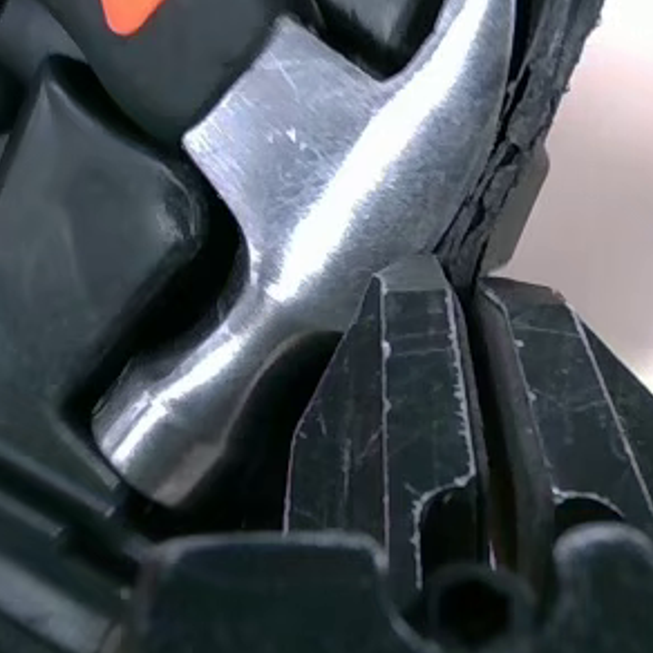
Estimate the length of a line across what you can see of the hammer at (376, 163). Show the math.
Actual size: about 3.5 cm
Endpoints: (249, 68), (451, 219)
Size in the image = sqrt((451 - 249)^2 + (219 - 68)^2) = 252 px
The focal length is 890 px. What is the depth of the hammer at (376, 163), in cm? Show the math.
Distance = focal length * actual size / size in the image = 890 * 3.5 / 252 = 12.4 cm
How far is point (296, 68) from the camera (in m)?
0.124
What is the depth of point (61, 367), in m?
0.131
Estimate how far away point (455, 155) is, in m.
0.121
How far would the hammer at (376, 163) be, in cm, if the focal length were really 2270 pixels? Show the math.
Distance = focal length * actual size / size in the image = 2270 * 3.5 / 252 = 31.5 cm
